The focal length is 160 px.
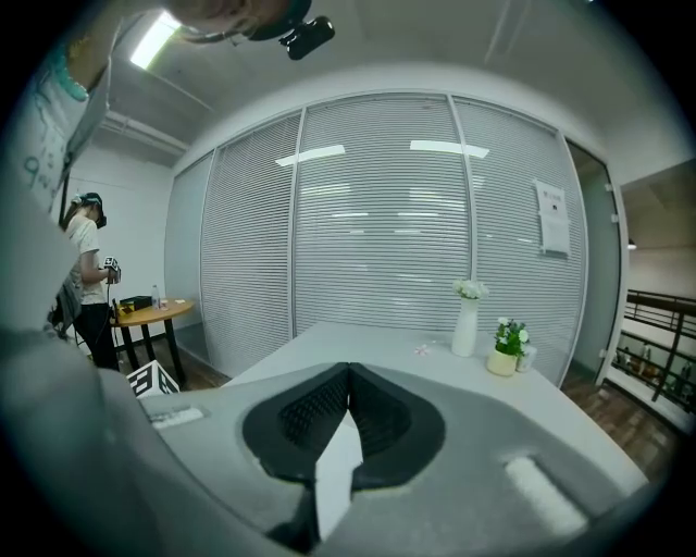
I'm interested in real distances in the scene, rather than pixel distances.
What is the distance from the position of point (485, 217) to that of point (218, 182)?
7.204 ft

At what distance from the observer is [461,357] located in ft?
1.789

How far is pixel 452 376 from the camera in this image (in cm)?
43.2

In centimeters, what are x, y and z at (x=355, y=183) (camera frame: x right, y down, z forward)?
(4.3, -59.5, 93.2)

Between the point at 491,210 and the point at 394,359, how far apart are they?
100.2 cm

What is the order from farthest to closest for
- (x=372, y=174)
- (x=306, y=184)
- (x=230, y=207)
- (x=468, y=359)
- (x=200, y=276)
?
(x=200, y=276)
(x=230, y=207)
(x=306, y=184)
(x=372, y=174)
(x=468, y=359)

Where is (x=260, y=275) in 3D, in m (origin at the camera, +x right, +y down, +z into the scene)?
(-0.641, -0.024, 1.114)

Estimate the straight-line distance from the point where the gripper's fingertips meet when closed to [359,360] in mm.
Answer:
529

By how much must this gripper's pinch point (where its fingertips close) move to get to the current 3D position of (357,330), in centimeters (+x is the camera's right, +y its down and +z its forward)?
(5.8, 23.3, 78.2)

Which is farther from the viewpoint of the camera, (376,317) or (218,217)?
(218,217)

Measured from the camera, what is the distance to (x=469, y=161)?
2.456ft

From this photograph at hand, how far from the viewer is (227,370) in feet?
4.282

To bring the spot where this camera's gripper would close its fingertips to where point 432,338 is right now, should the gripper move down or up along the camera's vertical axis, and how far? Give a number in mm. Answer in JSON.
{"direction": "down", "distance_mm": 250}

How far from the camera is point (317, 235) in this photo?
1.005 m

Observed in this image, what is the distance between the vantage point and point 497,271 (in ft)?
2.518

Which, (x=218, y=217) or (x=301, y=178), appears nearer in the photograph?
(x=301, y=178)

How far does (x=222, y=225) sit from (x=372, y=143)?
53.71 inches

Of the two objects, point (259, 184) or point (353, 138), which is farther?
point (259, 184)

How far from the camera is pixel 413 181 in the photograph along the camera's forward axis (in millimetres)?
852

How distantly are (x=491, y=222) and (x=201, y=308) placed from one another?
2454mm

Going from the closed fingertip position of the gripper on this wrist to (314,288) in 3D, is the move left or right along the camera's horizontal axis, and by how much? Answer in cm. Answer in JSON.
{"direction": "left", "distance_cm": 20.5}

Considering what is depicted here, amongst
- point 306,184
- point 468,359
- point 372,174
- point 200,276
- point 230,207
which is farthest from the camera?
point 200,276

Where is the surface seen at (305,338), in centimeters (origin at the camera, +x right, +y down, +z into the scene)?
(-20.5, 28.5, 74.1)

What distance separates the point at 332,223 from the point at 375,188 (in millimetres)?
340

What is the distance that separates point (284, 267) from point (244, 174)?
3.069 feet

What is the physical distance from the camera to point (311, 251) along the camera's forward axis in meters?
1.020

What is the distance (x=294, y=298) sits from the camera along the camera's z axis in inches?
41.86
